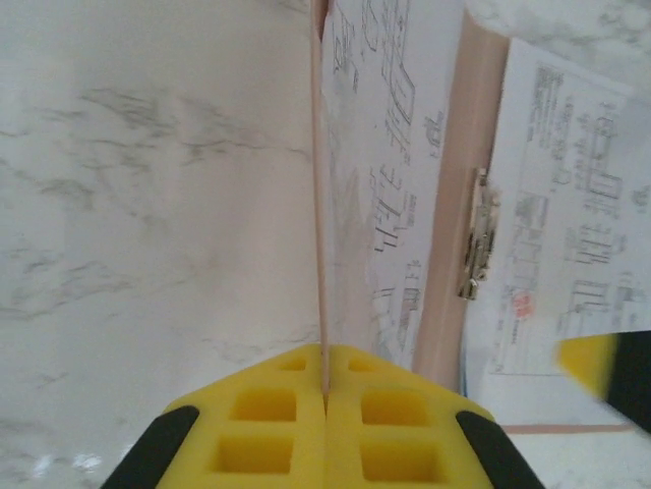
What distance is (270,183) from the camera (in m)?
0.25

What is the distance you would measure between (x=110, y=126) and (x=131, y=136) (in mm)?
11

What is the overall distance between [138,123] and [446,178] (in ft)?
0.67

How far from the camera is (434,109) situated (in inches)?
11.11

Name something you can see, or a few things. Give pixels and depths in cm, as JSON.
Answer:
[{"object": "printed sheet", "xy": [381, 154], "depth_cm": 25.8}]

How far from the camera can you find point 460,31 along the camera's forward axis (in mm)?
289

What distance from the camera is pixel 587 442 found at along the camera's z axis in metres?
0.36

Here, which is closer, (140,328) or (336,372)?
(336,372)

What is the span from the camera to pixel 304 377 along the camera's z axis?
0.08m

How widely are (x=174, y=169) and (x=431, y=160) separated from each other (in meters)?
0.17

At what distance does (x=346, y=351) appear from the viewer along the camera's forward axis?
0.09m

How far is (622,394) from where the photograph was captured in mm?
196

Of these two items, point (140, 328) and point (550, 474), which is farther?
point (550, 474)

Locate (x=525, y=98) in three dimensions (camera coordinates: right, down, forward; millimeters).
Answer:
(160, -114, 313)

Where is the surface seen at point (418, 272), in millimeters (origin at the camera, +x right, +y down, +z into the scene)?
(67, 21, 282)

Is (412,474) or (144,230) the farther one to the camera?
(144,230)

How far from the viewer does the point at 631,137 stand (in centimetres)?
35.7

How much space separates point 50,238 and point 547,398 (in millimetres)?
384
